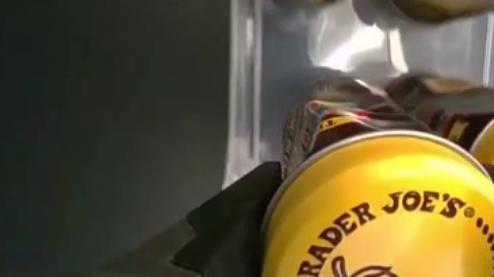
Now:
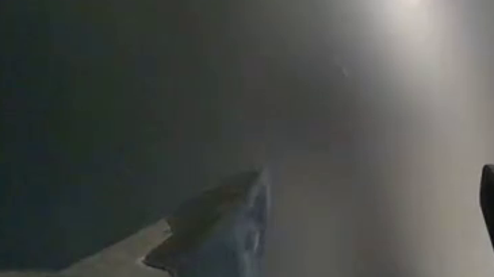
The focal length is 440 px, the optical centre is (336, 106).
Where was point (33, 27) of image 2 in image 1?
[132, 201]
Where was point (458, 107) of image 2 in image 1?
out of view
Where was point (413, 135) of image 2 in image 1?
out of view
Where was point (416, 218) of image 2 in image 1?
out of view
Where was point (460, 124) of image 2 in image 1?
out of view
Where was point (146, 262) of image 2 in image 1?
on the gripper
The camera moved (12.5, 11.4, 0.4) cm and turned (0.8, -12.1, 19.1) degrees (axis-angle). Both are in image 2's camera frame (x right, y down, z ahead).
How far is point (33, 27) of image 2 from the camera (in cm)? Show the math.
Same point in image 1: (132, 201)
Lens distortion: small
Without the rotation = (132, 201) rotated by (-0.8, 12.1, -19.1) degrees = (274, 244)
Parallax in x = 274 − 33 = 241 px
Pixels from centre = 274 − 336 = -62 px
Depth = (focal length × move right − pixels from centre × move ahead) / parallax = (440 × 12.5 − (-62) × 0.4) / 241 = (5500 − (-24.8)) / 241 = 5524.8 / 241 = 22.9 cm
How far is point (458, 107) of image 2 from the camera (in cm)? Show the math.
Same point in image 1: out of view, so can't triangulate
Depth by eye ≈ 22.6 cm
